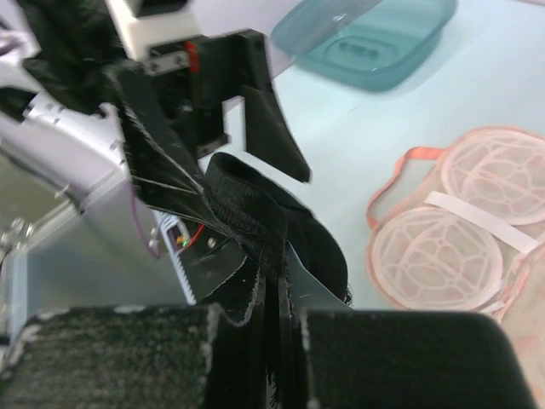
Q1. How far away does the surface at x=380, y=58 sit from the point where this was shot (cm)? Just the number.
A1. 68.4

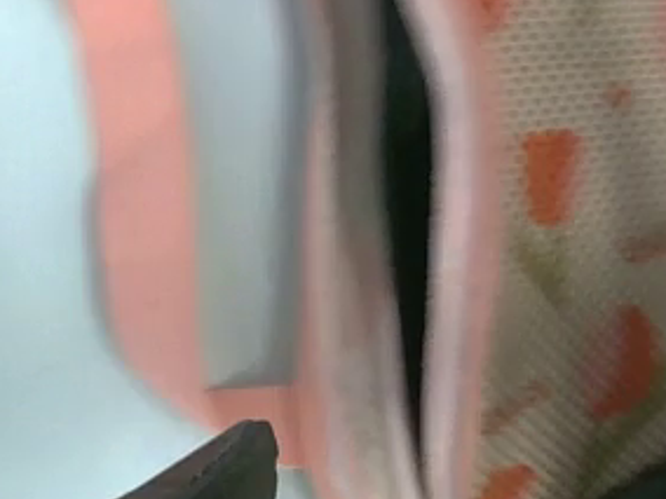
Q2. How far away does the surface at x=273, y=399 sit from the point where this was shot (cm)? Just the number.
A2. 21.7

